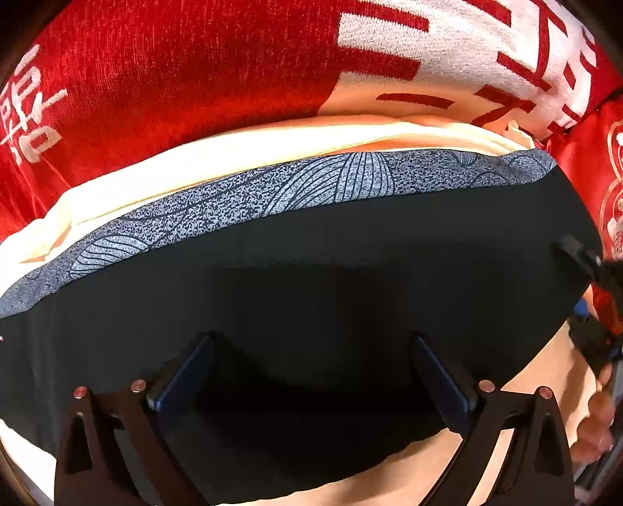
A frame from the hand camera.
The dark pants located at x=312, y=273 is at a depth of 117 mm.
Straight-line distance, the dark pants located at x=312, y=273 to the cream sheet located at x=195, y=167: 101 mm.
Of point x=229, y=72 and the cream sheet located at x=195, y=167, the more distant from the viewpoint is the cream sheet located at x=195, y=167.
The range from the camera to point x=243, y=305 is 113 mm.
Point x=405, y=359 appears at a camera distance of 108 mm.
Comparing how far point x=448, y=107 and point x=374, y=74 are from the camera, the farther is point x=448, y=107.
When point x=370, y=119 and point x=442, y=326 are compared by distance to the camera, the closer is point x=442, y=326.
